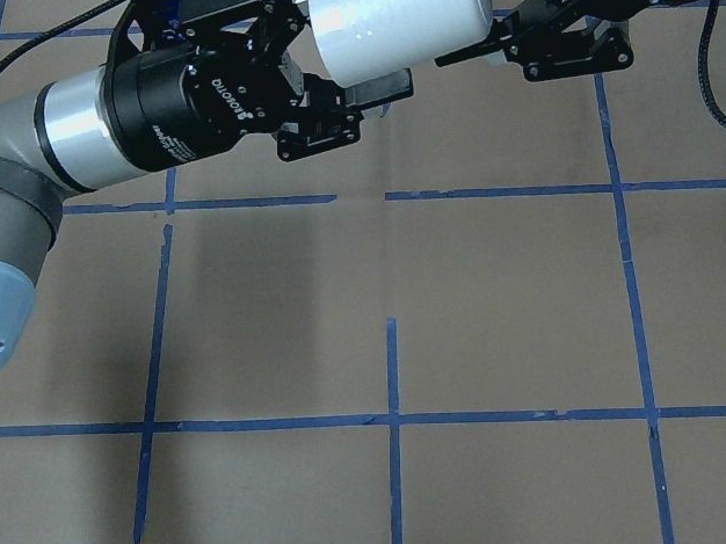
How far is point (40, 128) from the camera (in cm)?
50.6
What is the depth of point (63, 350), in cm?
83.3
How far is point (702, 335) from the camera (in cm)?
80.2
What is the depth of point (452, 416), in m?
0.780
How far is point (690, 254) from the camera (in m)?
0.836
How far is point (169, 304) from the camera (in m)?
0.845
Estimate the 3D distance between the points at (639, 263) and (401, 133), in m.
0.291
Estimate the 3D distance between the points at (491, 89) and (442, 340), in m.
0.303
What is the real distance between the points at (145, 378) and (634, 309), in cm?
49.8
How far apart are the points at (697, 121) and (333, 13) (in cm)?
61.7
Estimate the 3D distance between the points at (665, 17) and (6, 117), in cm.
74.4
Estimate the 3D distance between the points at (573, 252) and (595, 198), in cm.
6.8
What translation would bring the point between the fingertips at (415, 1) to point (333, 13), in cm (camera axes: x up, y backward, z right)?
-1.1, 2.1, -4.4
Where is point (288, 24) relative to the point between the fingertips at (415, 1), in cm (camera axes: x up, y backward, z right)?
-0.9, -1.6, -7.1
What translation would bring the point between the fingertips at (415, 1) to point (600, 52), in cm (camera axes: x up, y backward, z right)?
-2.7, -0.2, 10.1
